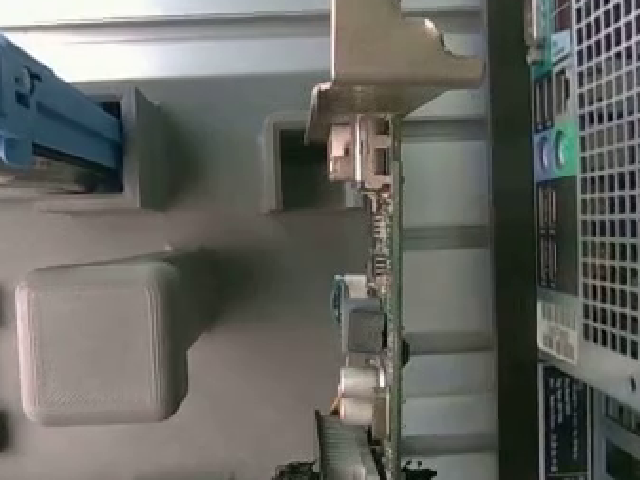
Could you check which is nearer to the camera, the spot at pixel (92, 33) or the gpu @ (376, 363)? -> the gpu @ (376, 363)
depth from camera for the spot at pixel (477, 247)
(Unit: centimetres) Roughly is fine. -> 28 centimetres
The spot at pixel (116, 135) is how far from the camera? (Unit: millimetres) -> 231 millimetres
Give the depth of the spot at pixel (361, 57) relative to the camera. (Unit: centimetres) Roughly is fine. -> 12 centimetres
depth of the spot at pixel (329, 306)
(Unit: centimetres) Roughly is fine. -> 28 centimetres
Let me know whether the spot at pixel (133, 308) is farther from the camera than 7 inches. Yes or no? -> no
